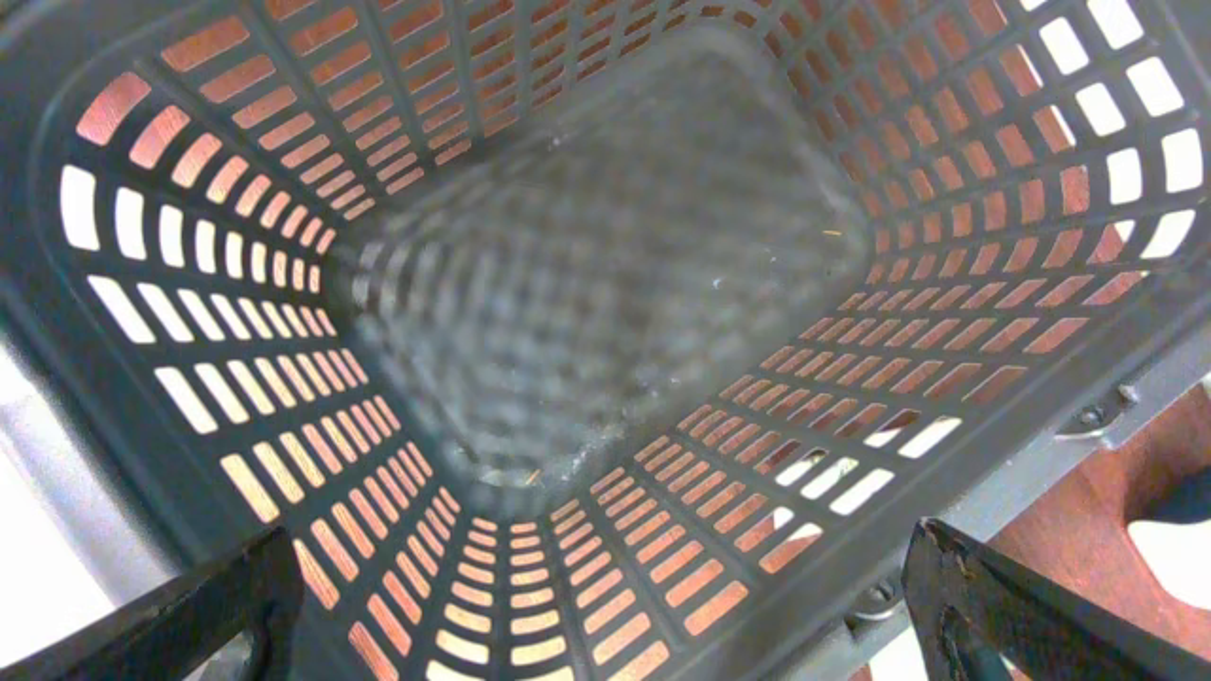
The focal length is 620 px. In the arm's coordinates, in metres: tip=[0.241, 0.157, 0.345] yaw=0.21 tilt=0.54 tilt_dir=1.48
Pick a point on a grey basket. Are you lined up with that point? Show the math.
Grey basket: at (606, 284)
Where the gripper would land: (519, 415)
Gap right in the image: about 0.060 m
Gap up in the image: about 0.094 m
Image right, in the arm's axes = (cos(yaw), sin(yaw)) = (cos(0.21), sin(0.21)) = (0.978, 0.208)
Image up, in the arm's axes = (-sin(yaw), cos(yaw)) = (-0.208, 0.978)
Move = gap right * image right + gap up * image up = 0.060 * (0.978, 0.208) + 0.094 * (-0.208, 0.978) = (0.039, 0.104) m
Goal = tip + move = (0.241, 0.157) + (0.039, 0.104) = (0.280, 0.261) m
Length of the move = sqrt(0.039^2 + 0.104^2) = 0.111 m
Lined up (within 0.02 m)? 0.111 >= 0.02, so no
